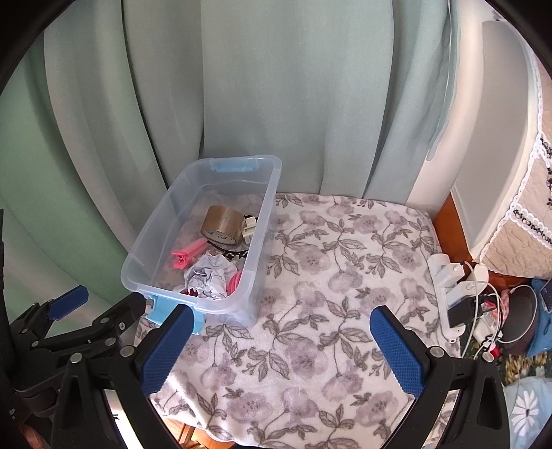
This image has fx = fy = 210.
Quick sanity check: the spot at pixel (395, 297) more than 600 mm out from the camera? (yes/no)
no
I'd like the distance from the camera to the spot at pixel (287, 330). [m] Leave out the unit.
0.33
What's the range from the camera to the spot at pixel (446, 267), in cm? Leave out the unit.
28
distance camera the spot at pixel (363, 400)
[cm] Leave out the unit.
24
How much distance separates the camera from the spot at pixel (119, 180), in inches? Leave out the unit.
12
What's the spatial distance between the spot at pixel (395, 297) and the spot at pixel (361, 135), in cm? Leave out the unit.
30
